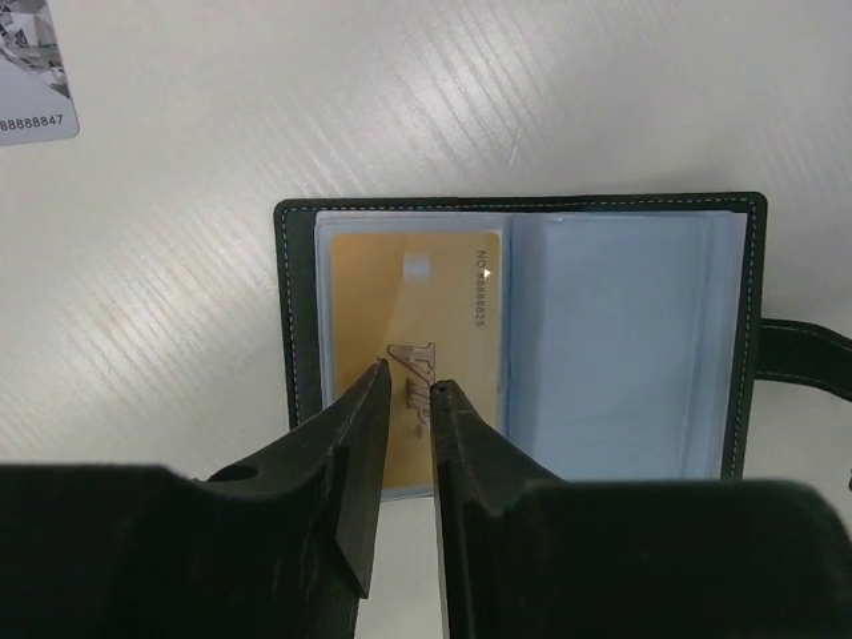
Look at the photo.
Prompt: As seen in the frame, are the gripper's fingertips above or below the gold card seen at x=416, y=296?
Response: In the frame, the gripper's fingertips are below the gold card seen at x=416, y=296.

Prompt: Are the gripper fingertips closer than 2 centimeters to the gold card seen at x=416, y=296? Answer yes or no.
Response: No

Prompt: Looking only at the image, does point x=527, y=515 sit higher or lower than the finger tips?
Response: Point x=527, y=515 is lower in the image.

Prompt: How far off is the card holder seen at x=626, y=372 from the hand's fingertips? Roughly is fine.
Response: It's 8 centimeters.

